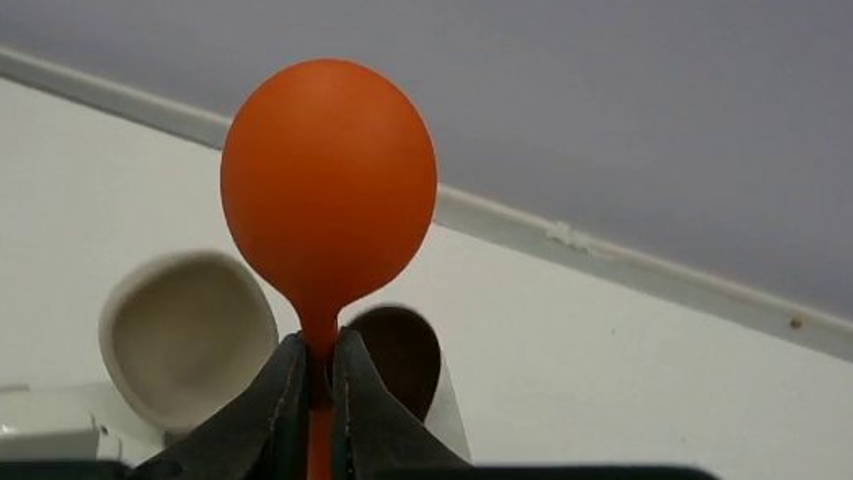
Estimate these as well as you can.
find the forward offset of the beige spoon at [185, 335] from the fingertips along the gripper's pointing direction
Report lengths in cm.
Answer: 1.6 cm.
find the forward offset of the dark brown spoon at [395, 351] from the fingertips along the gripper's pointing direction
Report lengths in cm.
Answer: 0.7 cm.
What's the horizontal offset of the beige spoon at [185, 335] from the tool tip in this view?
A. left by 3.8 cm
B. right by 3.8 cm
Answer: A
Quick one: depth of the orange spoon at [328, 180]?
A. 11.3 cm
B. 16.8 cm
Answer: A
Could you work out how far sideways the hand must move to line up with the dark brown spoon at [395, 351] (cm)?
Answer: Right by 1.7 cm.
